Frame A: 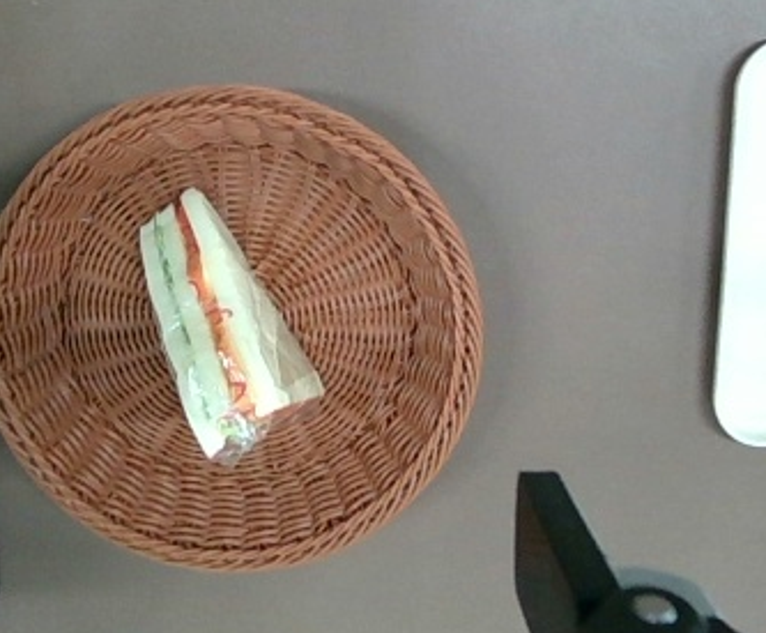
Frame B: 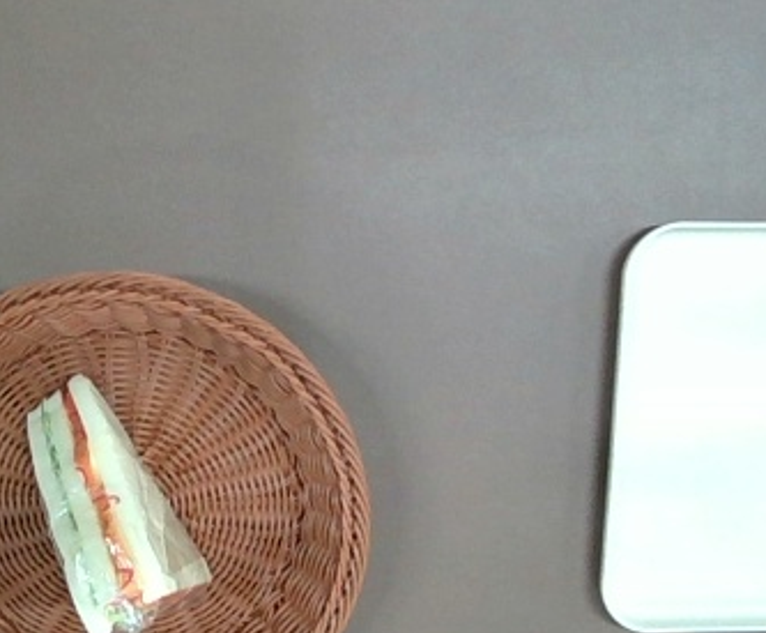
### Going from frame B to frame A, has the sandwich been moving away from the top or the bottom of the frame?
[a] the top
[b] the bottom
b

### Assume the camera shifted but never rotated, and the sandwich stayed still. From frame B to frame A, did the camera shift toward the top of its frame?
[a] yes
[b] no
b

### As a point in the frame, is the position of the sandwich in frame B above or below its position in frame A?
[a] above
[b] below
b

